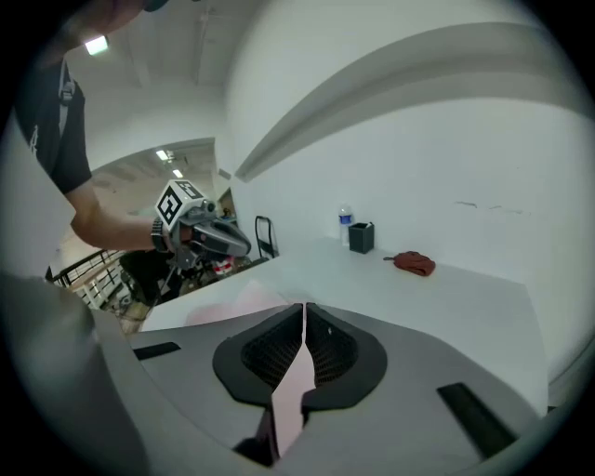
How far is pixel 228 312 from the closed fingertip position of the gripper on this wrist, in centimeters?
38.2

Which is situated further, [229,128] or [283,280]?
[229,128]

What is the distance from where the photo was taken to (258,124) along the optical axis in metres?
0.831

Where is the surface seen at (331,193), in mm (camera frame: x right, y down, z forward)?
(158, -237, 746)

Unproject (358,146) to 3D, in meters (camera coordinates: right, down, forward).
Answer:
(0.243, -0.394, 0.528)

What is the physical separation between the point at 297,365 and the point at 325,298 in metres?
0.204

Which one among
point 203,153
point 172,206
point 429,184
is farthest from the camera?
point 203,153

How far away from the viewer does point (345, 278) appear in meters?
0.464

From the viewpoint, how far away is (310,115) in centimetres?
62.9

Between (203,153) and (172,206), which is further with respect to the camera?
(203,153)

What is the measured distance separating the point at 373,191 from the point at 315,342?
0.615m

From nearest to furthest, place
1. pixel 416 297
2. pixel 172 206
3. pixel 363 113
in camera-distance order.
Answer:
pixel 172 206, pixel 416 297, pixel 363 113

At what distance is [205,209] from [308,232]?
2.701 feet

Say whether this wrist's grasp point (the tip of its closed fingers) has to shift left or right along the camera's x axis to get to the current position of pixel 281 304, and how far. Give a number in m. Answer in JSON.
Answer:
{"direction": "left", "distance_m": 0.053}

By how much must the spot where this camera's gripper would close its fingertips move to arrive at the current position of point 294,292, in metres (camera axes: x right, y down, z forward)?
(-0.020, 0.127, 0.329)

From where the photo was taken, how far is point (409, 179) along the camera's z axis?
41.7 centimetres

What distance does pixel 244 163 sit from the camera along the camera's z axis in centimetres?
132.5

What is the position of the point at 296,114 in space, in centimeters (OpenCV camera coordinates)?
(-3.5, -64.7, 60.6)

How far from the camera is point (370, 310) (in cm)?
31.4

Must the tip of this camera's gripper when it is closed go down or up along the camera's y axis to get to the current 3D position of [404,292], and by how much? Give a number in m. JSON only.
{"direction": "down", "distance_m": 0.107}

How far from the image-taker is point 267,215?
1.557 metres

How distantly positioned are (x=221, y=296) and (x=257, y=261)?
150.6 cm

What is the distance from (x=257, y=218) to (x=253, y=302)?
155.4 centimetres

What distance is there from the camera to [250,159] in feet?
4.089

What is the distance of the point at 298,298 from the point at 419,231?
1.647 feet

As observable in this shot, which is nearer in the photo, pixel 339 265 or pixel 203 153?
pixel 339 265

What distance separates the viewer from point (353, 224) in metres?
0.676
